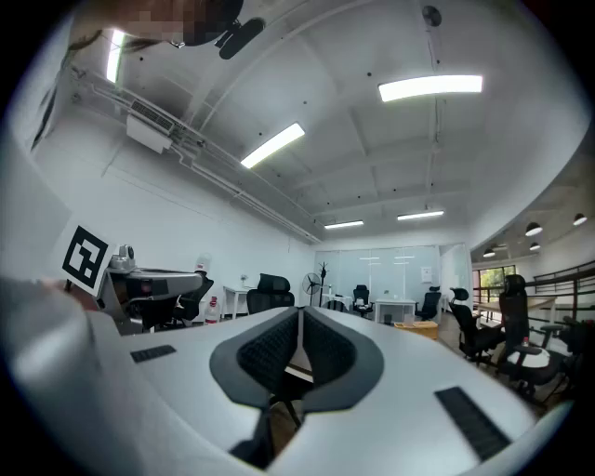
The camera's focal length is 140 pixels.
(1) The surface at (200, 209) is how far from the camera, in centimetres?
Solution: About 262.8 cm
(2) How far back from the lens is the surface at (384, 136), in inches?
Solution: About 81.7 in
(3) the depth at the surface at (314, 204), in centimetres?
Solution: About 474.9 cm
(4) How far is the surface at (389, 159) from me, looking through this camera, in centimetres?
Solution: About 233.0 cm
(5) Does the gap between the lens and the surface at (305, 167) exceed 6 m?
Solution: No
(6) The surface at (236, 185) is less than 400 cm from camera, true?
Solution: Yes
